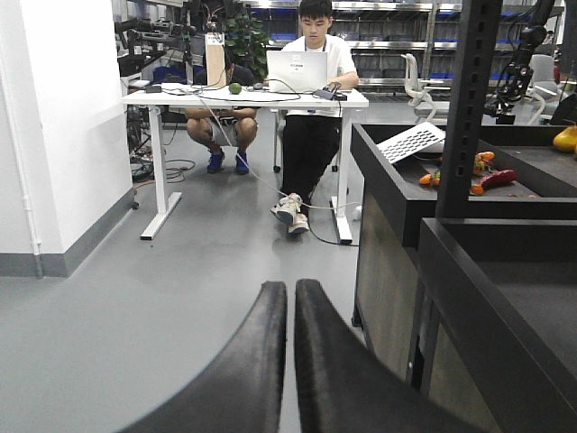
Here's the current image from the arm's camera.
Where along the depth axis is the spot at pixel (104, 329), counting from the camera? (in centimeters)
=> 165.3 cm
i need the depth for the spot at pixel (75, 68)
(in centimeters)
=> 200.6 cm
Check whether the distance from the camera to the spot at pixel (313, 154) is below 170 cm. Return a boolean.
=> false
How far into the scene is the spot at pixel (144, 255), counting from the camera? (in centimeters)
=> 219.3 cm
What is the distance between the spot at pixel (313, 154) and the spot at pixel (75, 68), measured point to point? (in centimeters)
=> 130.3 cm
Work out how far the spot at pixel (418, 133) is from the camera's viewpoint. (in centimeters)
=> 136.7 cm
